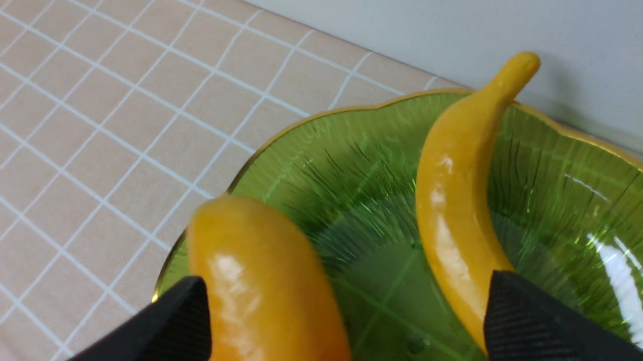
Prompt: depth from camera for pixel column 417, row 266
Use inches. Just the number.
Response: 10

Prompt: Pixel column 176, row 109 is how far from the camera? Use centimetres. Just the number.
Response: 34

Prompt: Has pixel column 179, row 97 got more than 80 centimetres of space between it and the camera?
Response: no

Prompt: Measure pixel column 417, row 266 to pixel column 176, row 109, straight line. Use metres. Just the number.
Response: 0.21

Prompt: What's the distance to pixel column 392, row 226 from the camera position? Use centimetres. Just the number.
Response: 27

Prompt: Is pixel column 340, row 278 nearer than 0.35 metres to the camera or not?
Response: yes

